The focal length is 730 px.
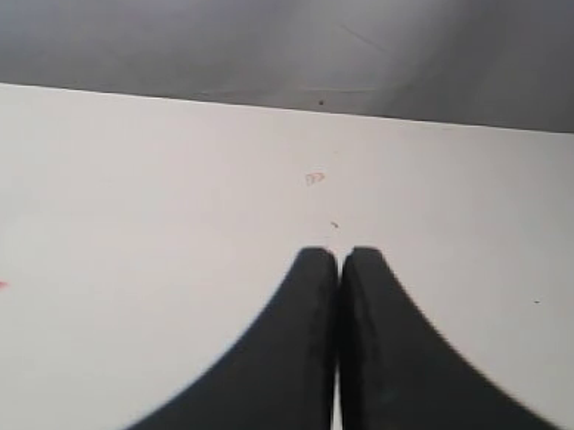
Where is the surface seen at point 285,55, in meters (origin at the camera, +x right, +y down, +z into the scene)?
(-0.003, -0.214, 0.963)

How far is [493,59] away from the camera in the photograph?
969mm

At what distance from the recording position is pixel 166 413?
0.235 feet

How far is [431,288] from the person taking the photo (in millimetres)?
480

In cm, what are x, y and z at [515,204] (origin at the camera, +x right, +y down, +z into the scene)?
(18.5, -0.8, 58.2)

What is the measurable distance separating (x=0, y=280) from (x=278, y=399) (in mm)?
417

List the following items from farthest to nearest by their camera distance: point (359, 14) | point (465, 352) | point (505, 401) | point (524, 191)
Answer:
point (359, 14) → point (524, 191) → point (465, 352) → point (505, 401)

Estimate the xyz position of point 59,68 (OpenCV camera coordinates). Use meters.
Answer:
(-0.301, -0.194, 0.972)

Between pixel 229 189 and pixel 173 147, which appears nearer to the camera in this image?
pixel 229 189

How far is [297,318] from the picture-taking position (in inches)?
3.64

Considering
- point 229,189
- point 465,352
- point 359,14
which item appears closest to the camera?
point 465,352

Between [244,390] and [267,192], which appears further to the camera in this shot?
[267,192]

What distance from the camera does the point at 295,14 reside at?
3.060 feet

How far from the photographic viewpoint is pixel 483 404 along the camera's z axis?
0.072m

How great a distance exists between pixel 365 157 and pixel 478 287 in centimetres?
18.2

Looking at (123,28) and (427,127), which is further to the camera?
(123,28)

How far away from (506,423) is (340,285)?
37mm

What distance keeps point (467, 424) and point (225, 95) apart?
3.115ft

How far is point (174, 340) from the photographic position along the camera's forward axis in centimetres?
42.2

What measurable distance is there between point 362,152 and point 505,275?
18.6 centimetres

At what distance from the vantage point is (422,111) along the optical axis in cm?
100.8

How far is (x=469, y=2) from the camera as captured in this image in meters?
0.926

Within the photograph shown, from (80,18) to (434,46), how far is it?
46.6 cm
